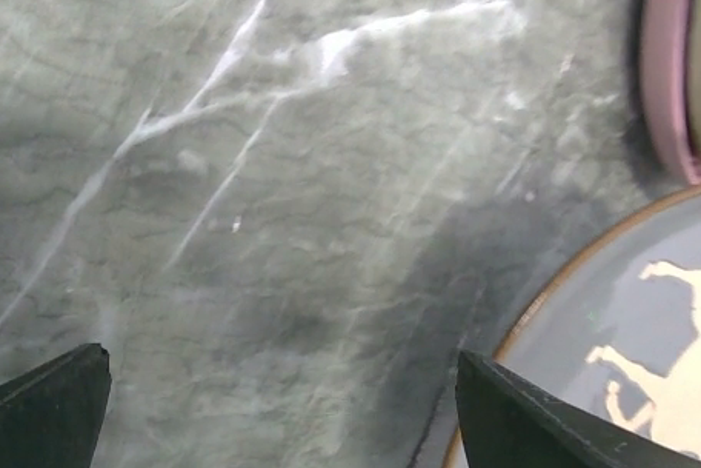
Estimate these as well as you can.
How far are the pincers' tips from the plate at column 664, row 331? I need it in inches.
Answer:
6
